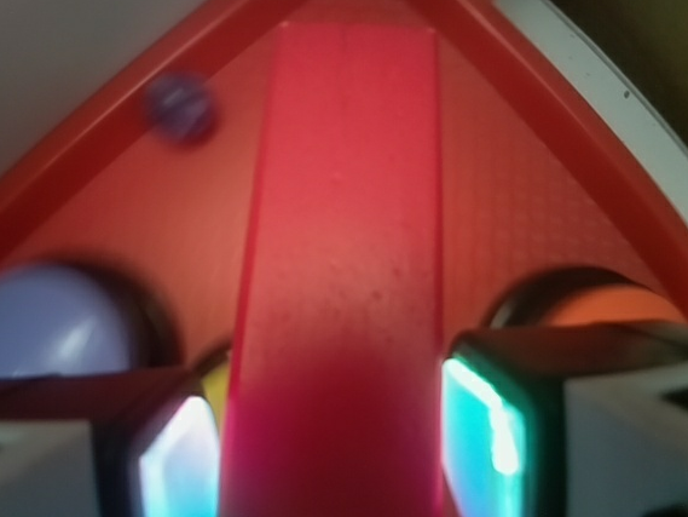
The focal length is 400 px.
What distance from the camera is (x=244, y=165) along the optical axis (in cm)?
16.9

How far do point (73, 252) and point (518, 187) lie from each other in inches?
7.71

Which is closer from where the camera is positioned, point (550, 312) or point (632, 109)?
point (550, 312)

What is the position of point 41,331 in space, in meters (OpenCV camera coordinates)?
(-0.102, 0.025, 0.126)

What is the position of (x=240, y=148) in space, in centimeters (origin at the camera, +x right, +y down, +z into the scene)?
(-4.5, -4.8, 17.0)

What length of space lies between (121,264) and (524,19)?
217 mm

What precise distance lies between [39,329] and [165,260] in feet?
0.175

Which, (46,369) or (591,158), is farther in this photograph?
(591,158)

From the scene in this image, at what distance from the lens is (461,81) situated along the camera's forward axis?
0.177 meters

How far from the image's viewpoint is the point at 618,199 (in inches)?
6.67

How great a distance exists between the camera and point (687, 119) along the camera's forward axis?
183mm

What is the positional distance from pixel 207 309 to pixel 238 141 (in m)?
0.073

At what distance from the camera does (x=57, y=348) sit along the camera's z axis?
126 mm

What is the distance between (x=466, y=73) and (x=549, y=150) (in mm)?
51

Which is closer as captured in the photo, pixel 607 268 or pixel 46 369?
pixel 46 369

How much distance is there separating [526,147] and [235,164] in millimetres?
128

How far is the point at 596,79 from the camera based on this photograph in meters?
0.186

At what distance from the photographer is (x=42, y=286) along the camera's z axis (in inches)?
5.18

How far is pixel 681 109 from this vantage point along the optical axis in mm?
182

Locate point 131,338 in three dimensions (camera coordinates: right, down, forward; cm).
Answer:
(-7.5, 2.8, 13.6)

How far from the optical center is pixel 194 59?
0.538 ft
